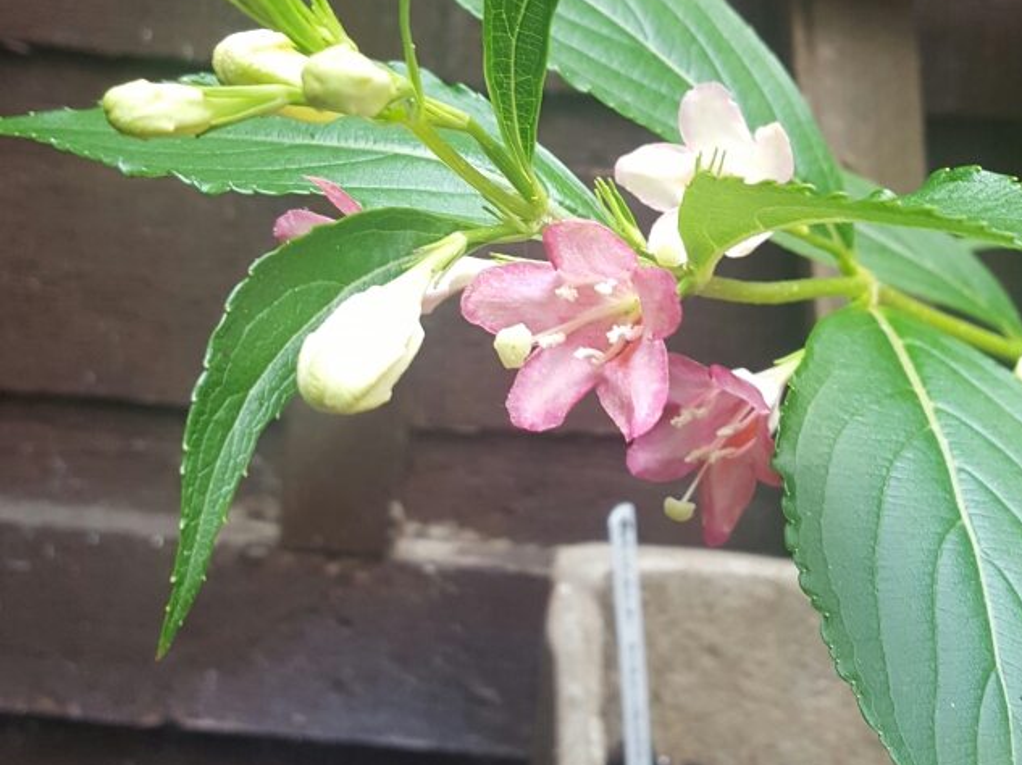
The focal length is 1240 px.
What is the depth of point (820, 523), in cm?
16.7
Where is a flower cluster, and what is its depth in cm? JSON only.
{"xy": [585, 325], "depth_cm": 17.4}
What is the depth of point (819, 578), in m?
0.164
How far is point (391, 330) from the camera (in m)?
0.159
